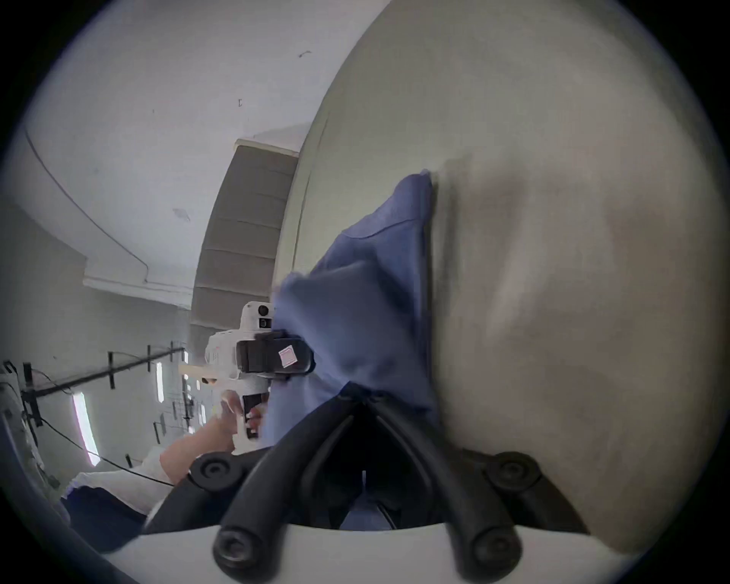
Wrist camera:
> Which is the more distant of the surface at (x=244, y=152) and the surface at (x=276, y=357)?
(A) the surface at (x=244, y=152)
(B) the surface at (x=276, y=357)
(A) the surface at (x=244, y=152)
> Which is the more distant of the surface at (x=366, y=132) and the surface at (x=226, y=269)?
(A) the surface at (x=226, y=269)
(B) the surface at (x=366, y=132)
(A) the surface at (x=226, y=269)
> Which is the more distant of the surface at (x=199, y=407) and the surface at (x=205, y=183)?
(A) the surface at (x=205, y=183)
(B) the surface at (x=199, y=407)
(B) the surface at (x=199, y=407)
